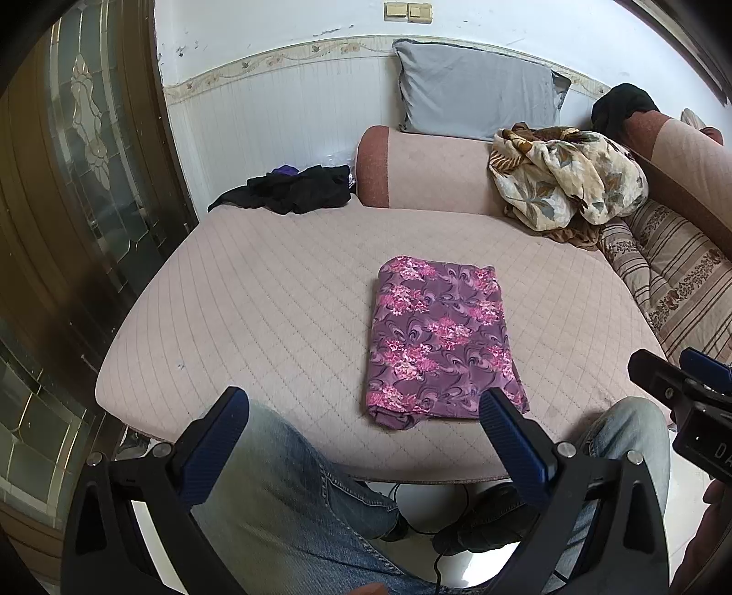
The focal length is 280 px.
Seen from the camera, the surface at [232, 158] lies at a depth of 0.985 m.
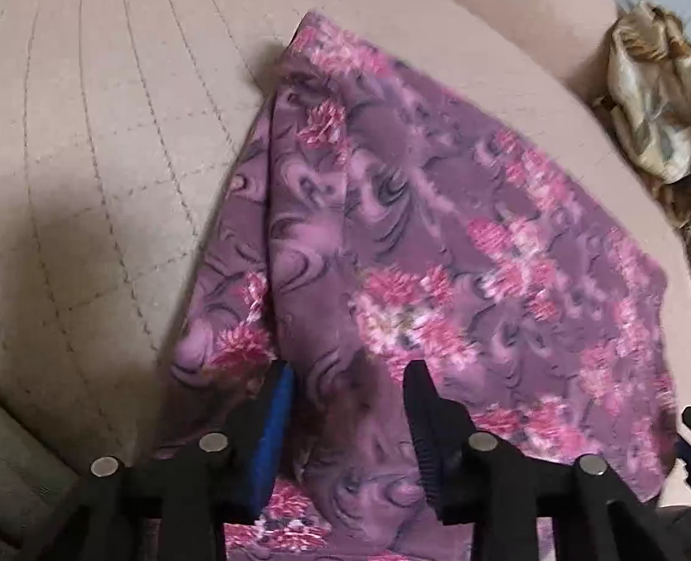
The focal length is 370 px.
Seen from the camera, the surface at [314, 70] lies at a depth of 0.154 m.
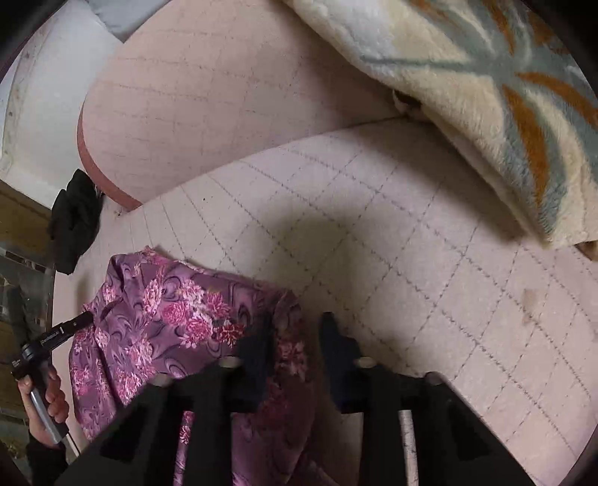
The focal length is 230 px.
Seen from the camera, the surface at [156, 83] lies at a depth of 0.151 m.
